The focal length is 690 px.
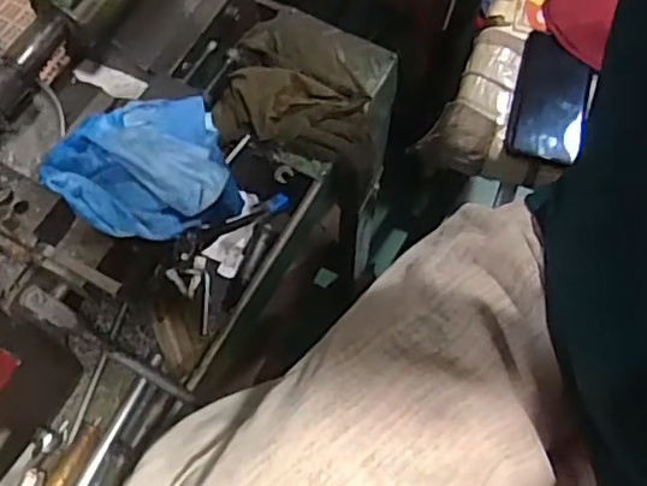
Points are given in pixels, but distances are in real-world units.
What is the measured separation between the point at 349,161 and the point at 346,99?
6.3 centimetres

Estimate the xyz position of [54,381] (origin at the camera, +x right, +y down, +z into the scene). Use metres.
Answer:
(-0.241, 0.125, 0.621)

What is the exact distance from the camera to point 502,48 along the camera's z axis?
2.492 ft

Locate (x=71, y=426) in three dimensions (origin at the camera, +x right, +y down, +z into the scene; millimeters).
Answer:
(-222, 161, 610)

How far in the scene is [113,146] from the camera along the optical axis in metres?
0.447

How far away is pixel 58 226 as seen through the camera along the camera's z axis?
0.452m

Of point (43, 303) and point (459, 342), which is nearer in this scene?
point (459, 342)

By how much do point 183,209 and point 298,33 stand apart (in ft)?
1.078

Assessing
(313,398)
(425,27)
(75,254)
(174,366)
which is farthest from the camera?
(425,27)

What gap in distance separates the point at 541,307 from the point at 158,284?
362 millimetres

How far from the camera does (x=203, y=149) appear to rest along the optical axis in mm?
476

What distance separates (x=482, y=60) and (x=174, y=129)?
0.415m

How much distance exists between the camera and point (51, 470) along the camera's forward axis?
22.79 inches

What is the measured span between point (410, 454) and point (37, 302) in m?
0.295

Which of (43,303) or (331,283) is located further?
(331,283)

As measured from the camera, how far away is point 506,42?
0.764 meters

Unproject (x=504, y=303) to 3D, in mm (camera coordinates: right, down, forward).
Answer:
(113, 38, 433)

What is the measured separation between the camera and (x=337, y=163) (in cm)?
67.9

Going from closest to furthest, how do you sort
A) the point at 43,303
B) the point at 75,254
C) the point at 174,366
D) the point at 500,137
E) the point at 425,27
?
the point at 75,254 < the point at 43,303 < the point at 174,366 < the point at 500,137 < the point at 425,27

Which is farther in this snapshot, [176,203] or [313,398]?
[176,203]

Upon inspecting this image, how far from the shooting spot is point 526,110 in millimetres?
730

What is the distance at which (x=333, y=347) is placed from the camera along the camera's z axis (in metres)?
0.424

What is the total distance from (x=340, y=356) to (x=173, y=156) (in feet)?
0.571
